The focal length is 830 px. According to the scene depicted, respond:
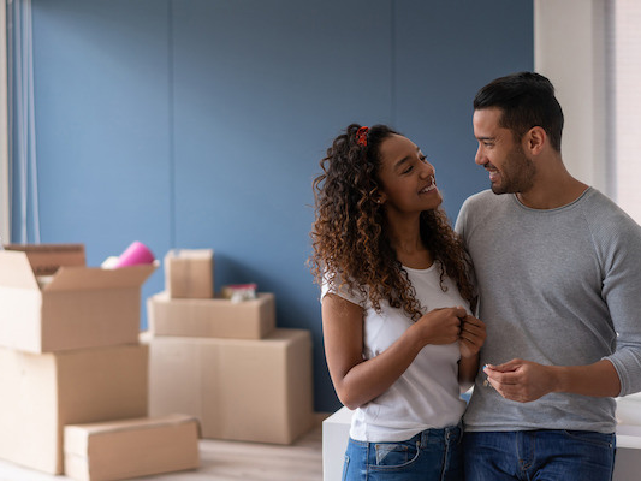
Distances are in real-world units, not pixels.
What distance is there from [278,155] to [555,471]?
3.06m

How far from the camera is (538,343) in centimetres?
162

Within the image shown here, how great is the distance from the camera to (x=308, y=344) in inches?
170

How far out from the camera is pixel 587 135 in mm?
3918

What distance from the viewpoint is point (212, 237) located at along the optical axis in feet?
14.9

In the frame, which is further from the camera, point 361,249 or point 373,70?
point 373,70

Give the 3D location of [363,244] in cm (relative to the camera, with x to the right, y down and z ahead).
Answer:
(9, 1, 168)

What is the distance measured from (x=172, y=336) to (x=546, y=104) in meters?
2.97

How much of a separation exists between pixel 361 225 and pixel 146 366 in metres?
2.39

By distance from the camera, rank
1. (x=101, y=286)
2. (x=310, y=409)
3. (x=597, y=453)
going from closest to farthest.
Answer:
(x=597, y=453)
(x=101, y=286)
(x=310, y=409)

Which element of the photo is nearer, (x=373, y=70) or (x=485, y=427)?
(x=485, y=427)

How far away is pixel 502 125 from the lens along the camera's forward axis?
1669 millimetres

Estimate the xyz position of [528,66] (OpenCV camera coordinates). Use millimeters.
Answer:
(979, -819, 3951)

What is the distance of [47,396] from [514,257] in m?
2.50

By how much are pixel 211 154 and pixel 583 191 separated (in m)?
3.11

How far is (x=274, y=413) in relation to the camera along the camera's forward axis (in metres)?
4.03

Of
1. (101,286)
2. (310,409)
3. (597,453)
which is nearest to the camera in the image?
(597,453)

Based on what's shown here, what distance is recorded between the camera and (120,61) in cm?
468

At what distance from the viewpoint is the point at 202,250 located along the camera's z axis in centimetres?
444

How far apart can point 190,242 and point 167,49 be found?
108 cm

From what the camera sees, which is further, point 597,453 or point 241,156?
point 241,156

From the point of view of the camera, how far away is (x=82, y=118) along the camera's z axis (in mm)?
4784

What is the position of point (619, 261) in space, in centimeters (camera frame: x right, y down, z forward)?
(55, 4, 154)
